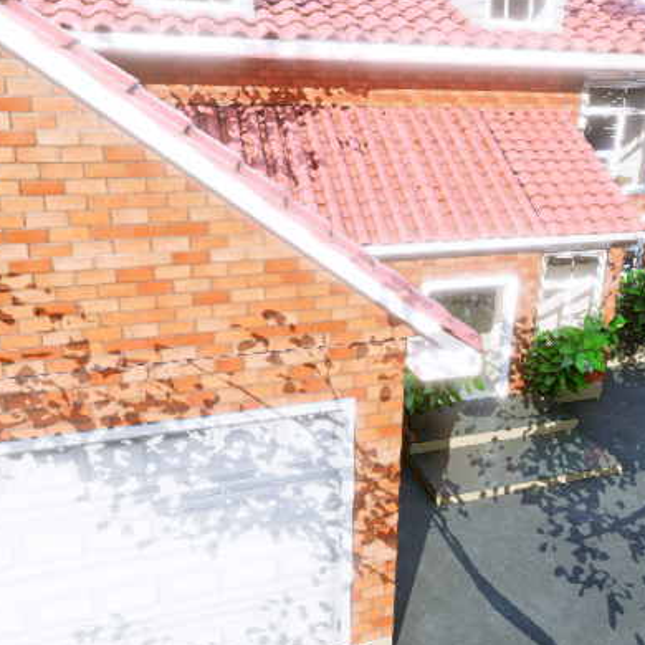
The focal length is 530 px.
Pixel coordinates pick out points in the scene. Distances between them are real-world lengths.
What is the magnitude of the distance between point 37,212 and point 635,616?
6899 millimetres

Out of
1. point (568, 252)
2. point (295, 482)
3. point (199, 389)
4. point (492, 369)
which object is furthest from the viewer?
point (492, 369)

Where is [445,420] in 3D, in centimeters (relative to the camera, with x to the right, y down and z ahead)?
(202, 157, 892)

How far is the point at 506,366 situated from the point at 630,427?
91.3 inches

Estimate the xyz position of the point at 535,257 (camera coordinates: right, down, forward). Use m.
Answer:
(3.61, -1.15, 8.94)

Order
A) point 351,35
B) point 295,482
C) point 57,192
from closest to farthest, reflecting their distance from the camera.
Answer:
1. point 57,192
2. point 295,482
3. point 351,35

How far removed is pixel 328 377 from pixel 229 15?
6863mm

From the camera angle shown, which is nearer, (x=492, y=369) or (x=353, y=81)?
(x=353, y=81)

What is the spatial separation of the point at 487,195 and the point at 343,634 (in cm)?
659

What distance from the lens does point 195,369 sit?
390 cm

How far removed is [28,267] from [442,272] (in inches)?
256

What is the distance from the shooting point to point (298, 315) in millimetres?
3960

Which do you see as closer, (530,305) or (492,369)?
(530,305)

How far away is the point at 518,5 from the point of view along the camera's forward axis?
10.8m

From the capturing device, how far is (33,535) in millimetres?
4147

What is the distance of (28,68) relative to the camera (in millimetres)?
2979

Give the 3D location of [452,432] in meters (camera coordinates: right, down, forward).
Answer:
(2.05, 1.69, 8.60)

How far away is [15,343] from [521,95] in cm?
1001

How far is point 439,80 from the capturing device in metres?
9.55

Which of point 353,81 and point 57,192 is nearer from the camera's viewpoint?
point 57,192

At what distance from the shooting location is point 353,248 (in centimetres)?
370

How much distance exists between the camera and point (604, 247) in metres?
9.21

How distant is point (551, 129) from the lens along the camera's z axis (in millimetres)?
10032
